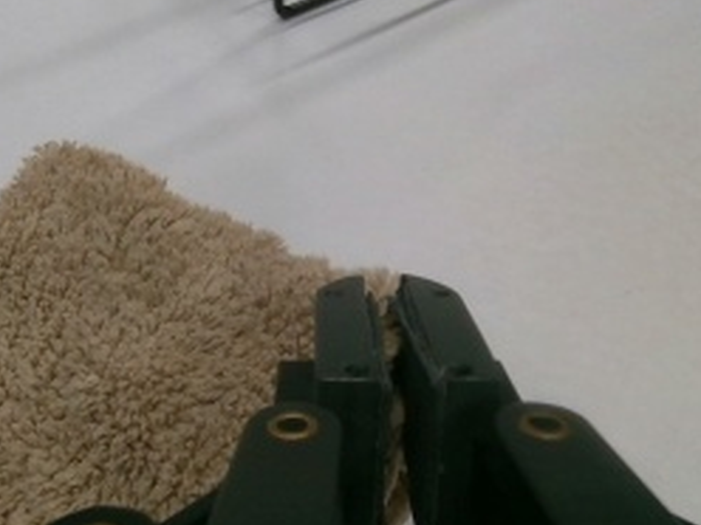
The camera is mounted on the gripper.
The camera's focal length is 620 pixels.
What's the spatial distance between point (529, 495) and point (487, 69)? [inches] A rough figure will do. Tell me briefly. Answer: From point (529, 495) to point (487, 69) it is 8 inches.
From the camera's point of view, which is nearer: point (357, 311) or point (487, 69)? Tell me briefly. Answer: Of point (357, 311) and point (487, 69), the lower depth value goes to point (357, 311).
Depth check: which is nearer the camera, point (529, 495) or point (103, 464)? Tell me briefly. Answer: Of point (529, 495) and point (103, 464), the one in front from the camera's view is point (529, 495).
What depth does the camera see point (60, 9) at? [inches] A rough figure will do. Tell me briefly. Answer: The camera sees point (60, 9) at a depth of 9 inches.
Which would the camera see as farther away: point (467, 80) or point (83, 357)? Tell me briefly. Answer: Looking at point (467, 80) and point (83, 357), the one further back is point (467, 80).
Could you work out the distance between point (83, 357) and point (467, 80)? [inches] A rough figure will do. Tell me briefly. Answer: The actual distance between point (83, 357) and point (467, 80) is close to 7 inches.
